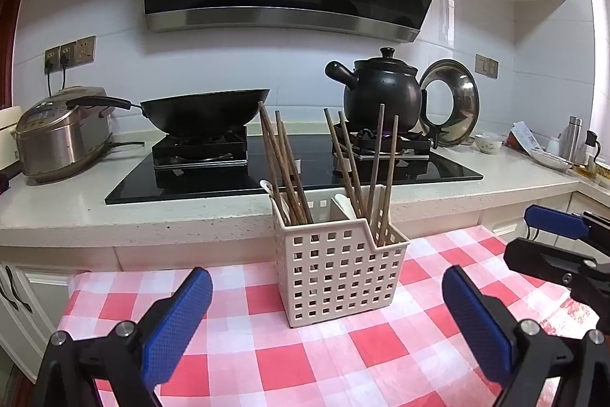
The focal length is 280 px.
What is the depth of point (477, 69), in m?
1.09
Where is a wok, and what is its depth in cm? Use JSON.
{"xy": [211, 113], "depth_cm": 49.7}
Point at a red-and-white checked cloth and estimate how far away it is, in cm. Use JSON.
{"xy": [377, 395], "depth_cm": 22.6}
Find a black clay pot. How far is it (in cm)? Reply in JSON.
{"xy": [379, 81], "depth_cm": 62.8}
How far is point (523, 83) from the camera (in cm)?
111.2
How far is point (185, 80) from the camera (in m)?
0.78
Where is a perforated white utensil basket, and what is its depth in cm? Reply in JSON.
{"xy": [334, 272], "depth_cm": 29.3}
